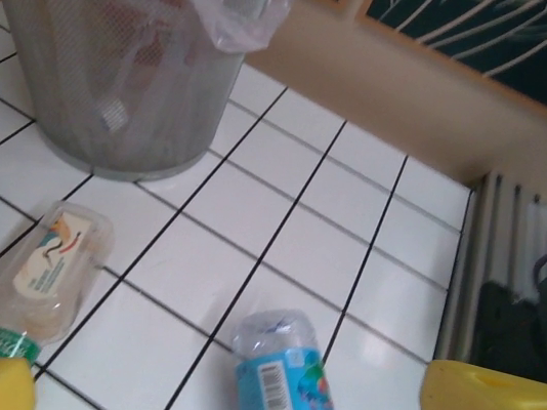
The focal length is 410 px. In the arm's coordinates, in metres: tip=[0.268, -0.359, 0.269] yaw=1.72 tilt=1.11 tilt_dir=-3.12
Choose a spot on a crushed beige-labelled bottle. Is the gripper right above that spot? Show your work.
Crushed beige-labelled bottle: at (50, 270)
Spot straight below the gripper: below the picture
Offset right in the picture ≈ -0.088 m
Offset up in the picture ≈ 0.130 m
Picture right, in the arm's axes = (cos(yaw), sin(yaw)) = (cos(1.72), sin(1.72)) = (-0.149, 0.989)
Picture up, in the arm's axes = (-sin(yaw), cos(yaw)) = (-0.989, -0.149)
Move = offset right × picture right + offset up × picture up = -0.088 × (-0.149, 0.989) + 0.130 × (-0.989, -0.149) = (-0.115, -0.106) m
Target = tip + move = (0.268, -0.359) + (-0.115, -0.106) = (0.153, -0.465) m
Distance to move = √((-0.115)² + (-0.106)²) = 0.156 m
Lined up (within 0.02 m)? 0.156 ≥ 0.02, so no
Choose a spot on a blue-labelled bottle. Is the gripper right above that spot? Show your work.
Blue-labelled bottle: at (286, 388)
Spot straight below the gripper: below the picture
Offset right in the picture ≈ 0.091 m
Offset up in the picture ≈ 0.052 m
Picture right, in the arm's axes = (cos(yaw), sin(yaw)) = (cos(1.72), sin(1.72)) = (-0.149, 0.989)
Picture up, in the arm's axes = (-sin(yaw), cos(yaw)) = (-0.989, -0.149)
Move = offset right × picture right + offset up × picture up = 0.091 × (-0.149, 0.989) + 0.052 × (-0.989, -0.149) = (-0.065, 0.082) m
Target = tip + move = (0.268, -0.359) + (-0.065, 0.082) = (0.203, -0.277) m
Distance to move = √((-0.065)² + 0.082²) = 0.105 m
Lined up (within 0.02 m)? 0.105 ≥ 0.02, so no
